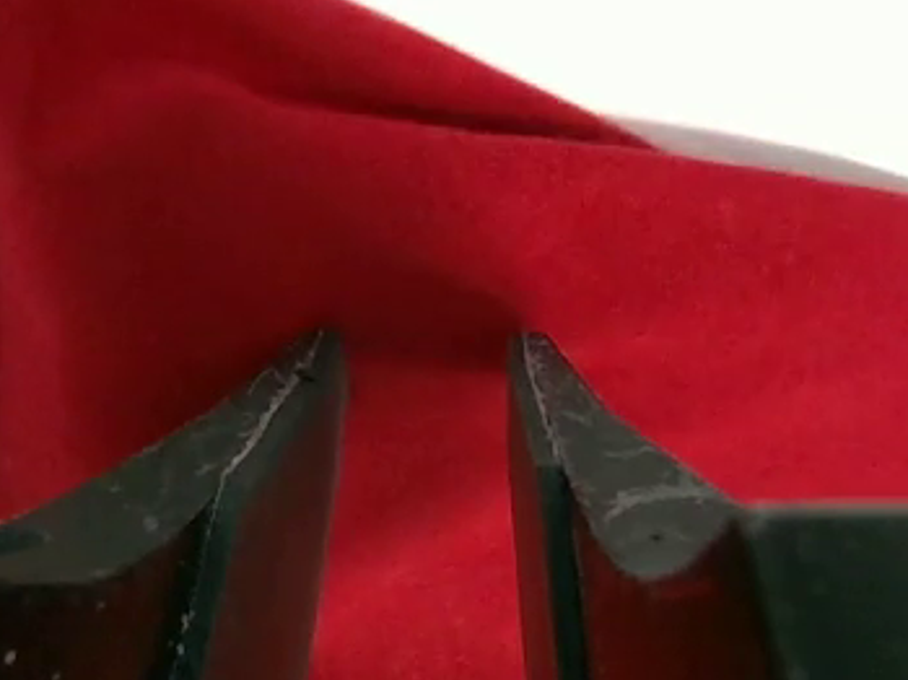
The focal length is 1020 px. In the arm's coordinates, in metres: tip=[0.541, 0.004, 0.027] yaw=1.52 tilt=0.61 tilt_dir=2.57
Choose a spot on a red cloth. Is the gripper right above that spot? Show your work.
Red cloth: pixel (86, 157)
Where the gripper would land: (414, 345)
Offset right in the image ≈ -0.043 m
Offset up in the image ≈ 0.032 m
Image right, in the arm's axes = (cos(yaw), sin(yaw)) = (cos(1.52), sin(1.52)) = (0.051, 0.999)
Image up, in the arm's axes = (-sin(yaw), cos(yaw)) = (-0.999, 0.051)
Move = offset right * image right + offset up * image up = -0.043 * (0.051, 0.999) + 0.032 * (-0.999, 0.051) = (-0.034, -0.041) m
Target = tip + move = (0.541, 0.004) + (-0.034, -0.041) = (0.507, -0.037) m
Length of the move = sqrt((-0.034)^2 + (-0.041)^2) = 0.053 m
Lined up (within 0.02 m)? 0.053 >= 0.02, so no
